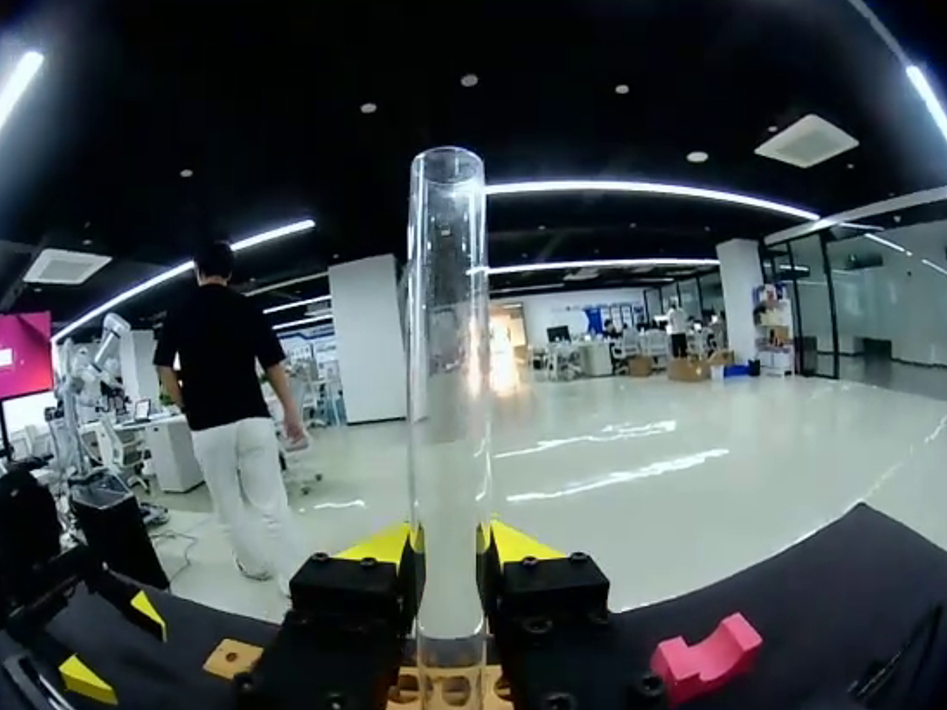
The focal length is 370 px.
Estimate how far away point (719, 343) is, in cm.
522.0
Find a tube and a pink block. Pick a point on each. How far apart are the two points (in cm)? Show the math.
Tube: at (445, 248), depth ~ 10.0 cm
Pink block: at (684, 665), depth ~ 15.8 cm
Difference across the image ~ 27.3 cm
Depth difference = 15.8 - 10.0 = 5.8 cm
Distance = sqrt(difference across the image**2 + depth difference**2) = sqrt(27.3**2 + 5.8**2) = 27.9 cm
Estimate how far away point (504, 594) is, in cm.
7.8
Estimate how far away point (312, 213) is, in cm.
323.4
